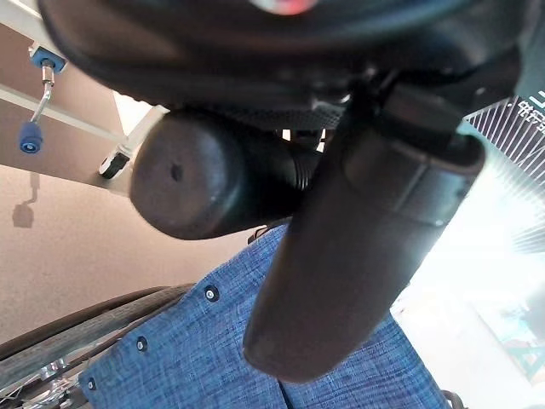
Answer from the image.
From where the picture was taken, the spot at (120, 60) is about 4.8 cm away.
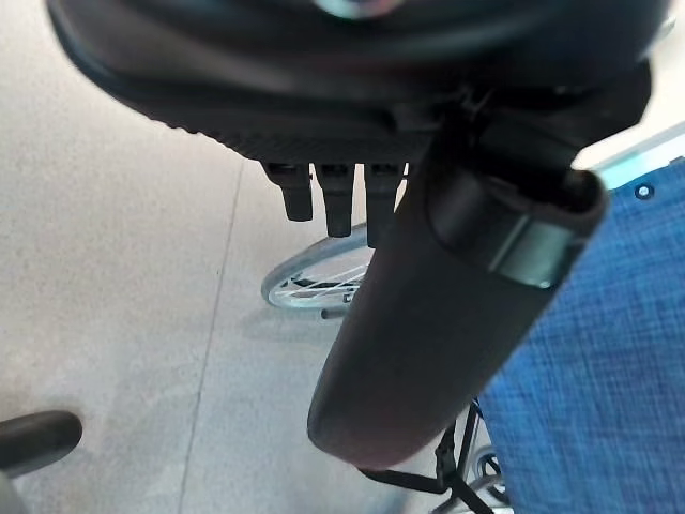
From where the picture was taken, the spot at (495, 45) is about 4.8 cm away.
